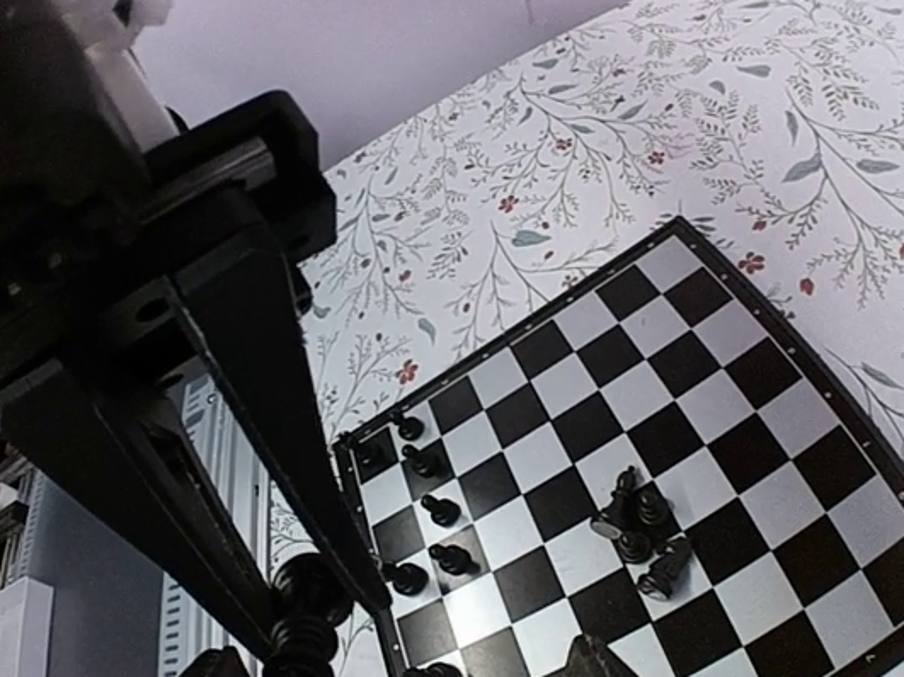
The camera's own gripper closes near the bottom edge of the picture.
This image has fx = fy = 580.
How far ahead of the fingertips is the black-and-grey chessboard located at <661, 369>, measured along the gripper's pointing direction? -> around 0.203 m
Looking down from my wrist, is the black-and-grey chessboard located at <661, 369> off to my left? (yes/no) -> no
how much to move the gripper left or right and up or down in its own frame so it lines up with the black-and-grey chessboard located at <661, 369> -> right: 0.143 m; down: 0.032 m
